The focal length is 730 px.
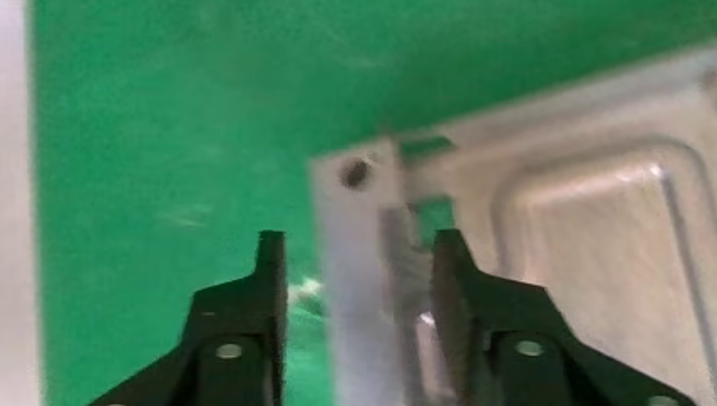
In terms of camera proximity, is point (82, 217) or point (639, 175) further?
point (82, 217)

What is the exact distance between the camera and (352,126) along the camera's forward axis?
0.746 ft

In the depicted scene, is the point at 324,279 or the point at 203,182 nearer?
the point at 324,279

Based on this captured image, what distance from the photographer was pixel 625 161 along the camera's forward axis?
191 millimetres

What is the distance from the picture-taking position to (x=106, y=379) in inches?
9.51

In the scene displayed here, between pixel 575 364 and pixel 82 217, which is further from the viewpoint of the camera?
pixel 82 217

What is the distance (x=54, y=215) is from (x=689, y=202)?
0.215 metres

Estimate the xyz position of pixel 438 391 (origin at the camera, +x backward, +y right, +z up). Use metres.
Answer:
(-0.182, 0.020, -0.047)

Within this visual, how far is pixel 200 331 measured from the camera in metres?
0.123

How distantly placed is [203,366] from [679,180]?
0.129 m

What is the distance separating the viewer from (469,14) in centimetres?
22.1

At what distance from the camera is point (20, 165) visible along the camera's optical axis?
1.490 ft

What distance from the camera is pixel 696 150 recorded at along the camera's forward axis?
184 millimetres

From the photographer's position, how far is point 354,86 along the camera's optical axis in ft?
0.757

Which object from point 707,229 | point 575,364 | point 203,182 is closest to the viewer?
point 575,364

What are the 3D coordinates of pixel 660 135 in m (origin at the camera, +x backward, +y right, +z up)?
(-0.189, 0.075, 0.017)

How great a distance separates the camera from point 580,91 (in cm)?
19.9

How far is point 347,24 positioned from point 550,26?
2.52 inches

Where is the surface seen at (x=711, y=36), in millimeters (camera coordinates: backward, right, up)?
(-191, 88, 42)

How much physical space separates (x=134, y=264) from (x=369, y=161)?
0.099 metres

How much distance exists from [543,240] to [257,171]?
0.312 ft

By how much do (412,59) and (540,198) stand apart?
0.060 m

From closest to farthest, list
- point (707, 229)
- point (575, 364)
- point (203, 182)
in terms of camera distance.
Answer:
point (575, 364)
point (707, 229)
point (203, 182)
